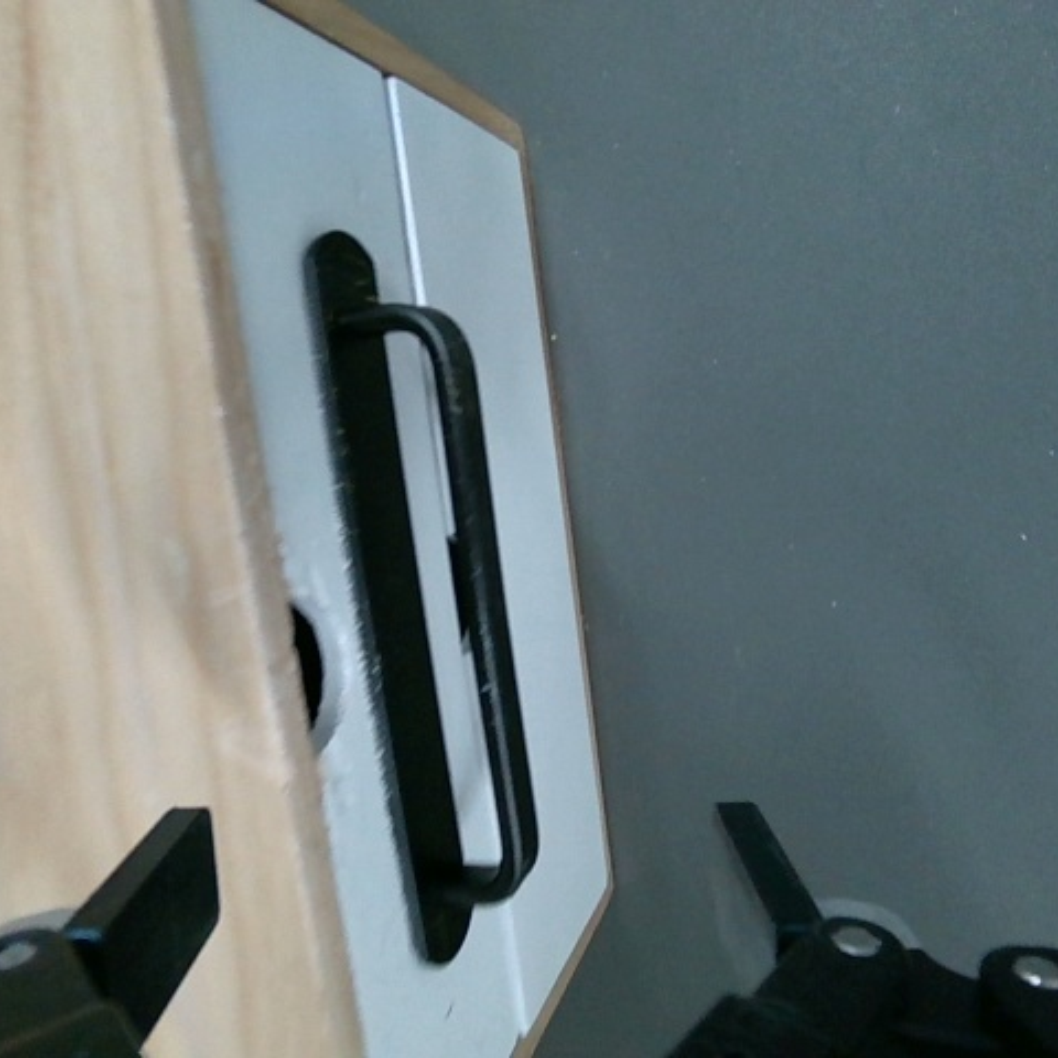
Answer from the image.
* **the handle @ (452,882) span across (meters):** 0.038
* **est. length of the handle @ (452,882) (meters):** 0.171
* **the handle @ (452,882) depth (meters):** 0.252
